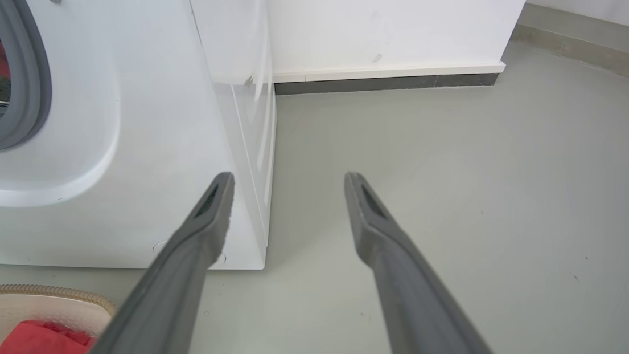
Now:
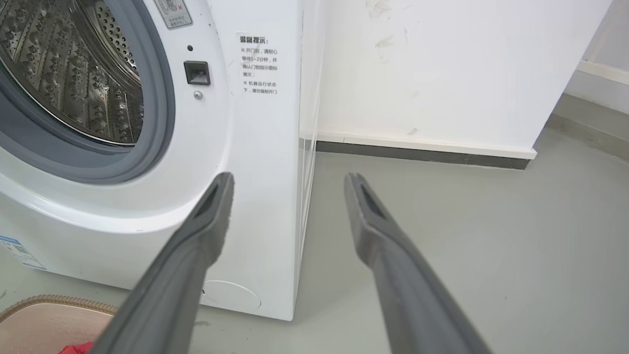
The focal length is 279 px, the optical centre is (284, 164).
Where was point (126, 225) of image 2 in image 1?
[45, 196]
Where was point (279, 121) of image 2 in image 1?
[163, 11]
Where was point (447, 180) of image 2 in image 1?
[415, 106]
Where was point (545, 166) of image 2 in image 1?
[515, 80]
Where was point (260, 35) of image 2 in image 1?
out of view
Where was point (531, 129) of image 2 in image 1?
[497, 42]
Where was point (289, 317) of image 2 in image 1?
[260, 266]
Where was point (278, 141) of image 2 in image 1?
[172, 44]
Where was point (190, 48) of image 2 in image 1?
out of view
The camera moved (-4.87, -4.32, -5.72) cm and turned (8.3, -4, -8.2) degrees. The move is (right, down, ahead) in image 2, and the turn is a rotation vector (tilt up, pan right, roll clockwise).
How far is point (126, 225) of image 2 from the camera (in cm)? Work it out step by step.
Match in image 1: (45, 196)
Lens distortion: too large to triangulate
Depth by eye ≈ 42.0 cm
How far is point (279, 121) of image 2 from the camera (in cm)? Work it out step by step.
Match in image 1: (163, 11)
Lens distortion: small
Corrected for the turn = (163, 11) rotated by (-8.3, 4, 8.2) degrees = (211, 50)
Parallax in y = 50 - 121 = -71 px
Pixels from centre = 50 - 164 = -114 px
Depth = (focal length × move down - pixels from centre × move ahead) / parallax = (279 × (-4.32) - (-114) × (-5.72)) / (-71) = (-1205.28 - 652.08) / (-71) = -1857.36 / (-71) = 26.2 cm
